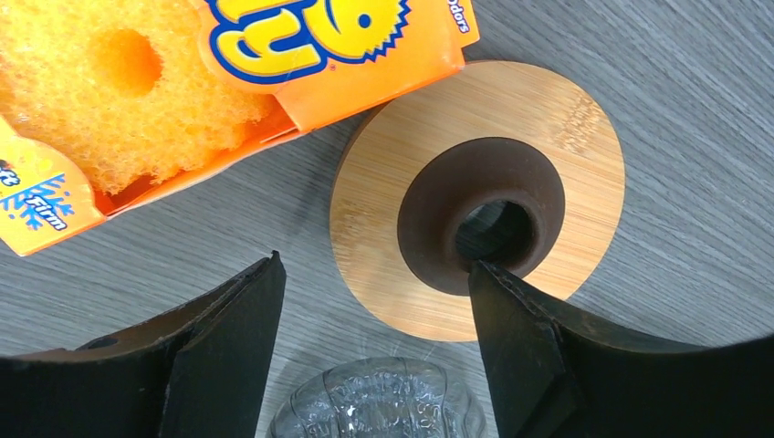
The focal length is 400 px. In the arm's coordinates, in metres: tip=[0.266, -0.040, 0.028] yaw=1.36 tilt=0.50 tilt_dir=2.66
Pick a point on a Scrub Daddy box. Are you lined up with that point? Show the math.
Scrub Daddy box: pixel (157, 87)
Spot straight below the gripper: (375, 256)
Offset right in the image ~ -0.056 m
Offset up in the image ~ 0.068 m
Image right, in the arm's axes = (cos(yaw), sin(yaw)) = (cos(1.36), sin(1.36)) = (0.209, 0.978)
Image up, in the arm's axes = (-sin(yaw), cos(yaw)) = (-0.978, 0.209)
Move = offset right * image right + offset up * image up = -0.056 * (0.209, 0.978) + 0.068 * (-0.978, 0.209) = (-0.078, -0.041) m
Goal = tip + move = (0.266, -0.040) + (-0.078, -0.041) = (0.188, -0.081) m
Distance to move = sqrt((-0.078)**2 + (-0.041)**2) = 0.088 m
Lined up (within 0.02 m)? 0.088 >= 0.02, so no
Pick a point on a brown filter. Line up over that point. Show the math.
Brown filter: pixel (493, 145)
Spot straight below the gripper: (375, 256)
Offset right in the image ~ 0.044 m
Offset up in the image ~ 0.044 m
Image right, in the arm's axes = (cos(yaw), sin(yaw)) = (cos(1.36), sin(1.36)) = (0.209, 0.978)
Image up, in the arm's axes = (-sin(yaw), cos(yaw)) = (-0.978, 0.209)
Move = offset right * image right + offset up * image up = 0.044 * (0.209, 0.978) + 0.044 * (-0.978, 0.209) = (-0.034, 0.052) m
Goal = tip + move = (0.266, -0.040) + (-0.034, 0.052) = (0.232, 0.012) m
Distance to move = sqrt((-0.034)**2 + 0.052**2) = 0.062 m
Already lined up (within 0.02 m)? 0.062 >= 0.02, so no
